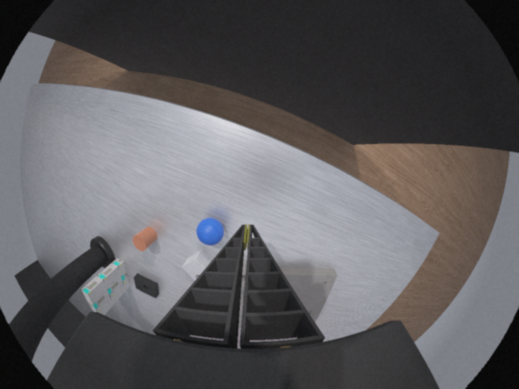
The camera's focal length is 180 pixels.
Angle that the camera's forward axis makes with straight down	14°
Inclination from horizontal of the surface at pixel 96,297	90°
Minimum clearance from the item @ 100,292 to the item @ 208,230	25.9 cm
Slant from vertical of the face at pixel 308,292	90°
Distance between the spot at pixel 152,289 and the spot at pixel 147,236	15.6 cm
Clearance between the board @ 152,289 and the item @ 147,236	11.6 cm
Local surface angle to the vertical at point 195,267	89°
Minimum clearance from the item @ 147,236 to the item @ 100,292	13.2 cm
